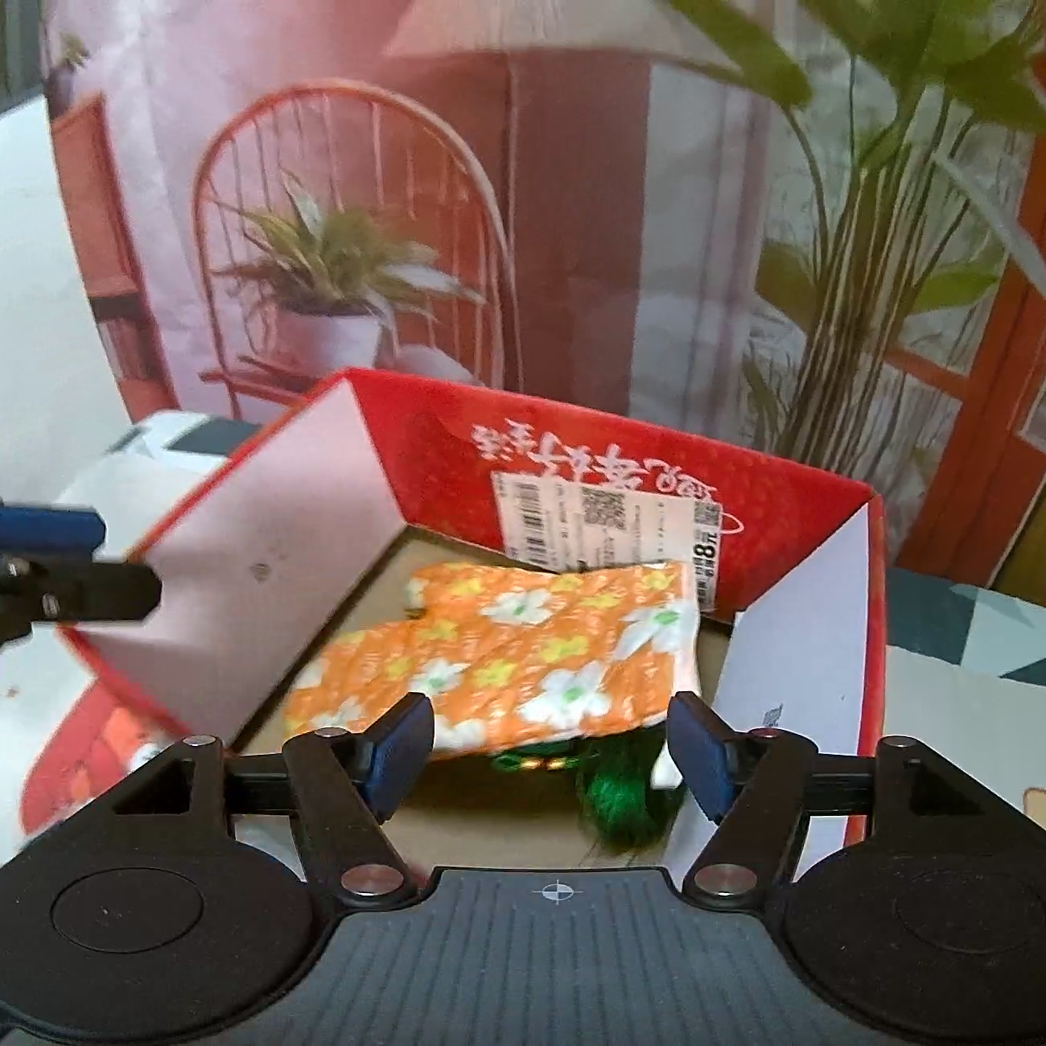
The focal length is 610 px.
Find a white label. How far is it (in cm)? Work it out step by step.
Pixel: (558, 525)
Edges: (501, 525), (718, 557)
Apparent size = sqrt((718 - 501)**2 + (557 - 525)**2) = 219 px
Actual size ~ 13.0 cm
Depth = focal length * actual size / apparent size = 610 * 13.0 / 219 = 36.2 cm
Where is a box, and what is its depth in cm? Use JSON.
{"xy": [375, 477], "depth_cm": 37.3}
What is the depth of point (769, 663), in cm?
27.0
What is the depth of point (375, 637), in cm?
30.4
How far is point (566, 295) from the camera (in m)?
0.484
